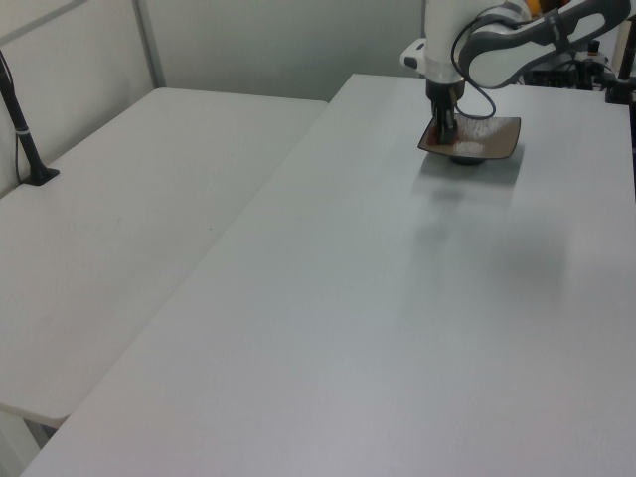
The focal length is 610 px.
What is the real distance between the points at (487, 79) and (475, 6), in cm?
13.3
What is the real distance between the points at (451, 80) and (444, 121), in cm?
12.5
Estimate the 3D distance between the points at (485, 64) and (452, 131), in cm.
24.7
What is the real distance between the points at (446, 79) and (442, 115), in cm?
9.5
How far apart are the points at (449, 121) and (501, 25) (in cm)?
24.3
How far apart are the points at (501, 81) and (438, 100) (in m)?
0.195
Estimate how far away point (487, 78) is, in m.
0.985
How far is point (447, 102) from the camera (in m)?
1.172
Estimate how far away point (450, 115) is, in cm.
119.1
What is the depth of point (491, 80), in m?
0.988
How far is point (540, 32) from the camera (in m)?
0.921
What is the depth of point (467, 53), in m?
0.985
